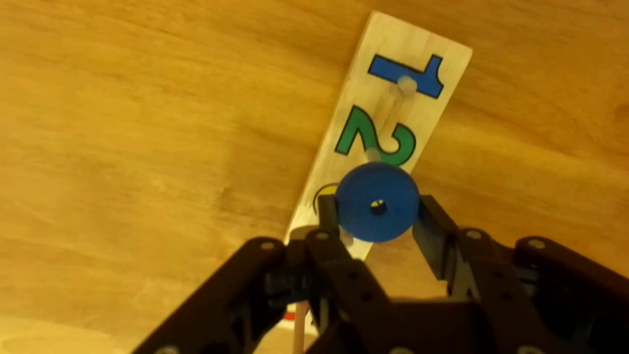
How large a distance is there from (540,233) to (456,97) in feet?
0.374

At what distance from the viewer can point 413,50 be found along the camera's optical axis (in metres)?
0.182

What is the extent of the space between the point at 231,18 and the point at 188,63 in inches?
1.29

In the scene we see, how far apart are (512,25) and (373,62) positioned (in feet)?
0.233

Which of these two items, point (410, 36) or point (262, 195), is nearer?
point (410, 36)

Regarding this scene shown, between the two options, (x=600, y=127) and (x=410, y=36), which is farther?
(x=600, y=127)

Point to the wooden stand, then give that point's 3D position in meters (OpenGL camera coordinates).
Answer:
(393, 37), at (0.039, 0.070, -0.179)

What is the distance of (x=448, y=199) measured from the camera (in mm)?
226

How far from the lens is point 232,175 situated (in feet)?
0.721

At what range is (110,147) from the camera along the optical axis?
212mm

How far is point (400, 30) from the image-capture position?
178 millimetres

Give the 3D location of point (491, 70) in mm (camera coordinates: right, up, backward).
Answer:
(93, 57, -190)

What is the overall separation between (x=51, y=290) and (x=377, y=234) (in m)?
0.248

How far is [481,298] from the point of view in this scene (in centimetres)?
8.9

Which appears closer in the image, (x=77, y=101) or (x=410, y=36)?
(x=410, y=36)

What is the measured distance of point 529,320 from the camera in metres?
0.078

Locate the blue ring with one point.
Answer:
(357, 189)

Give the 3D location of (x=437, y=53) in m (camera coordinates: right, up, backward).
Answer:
(0.062, 0.063, -0.183)

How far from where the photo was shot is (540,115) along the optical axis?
0.201 metres
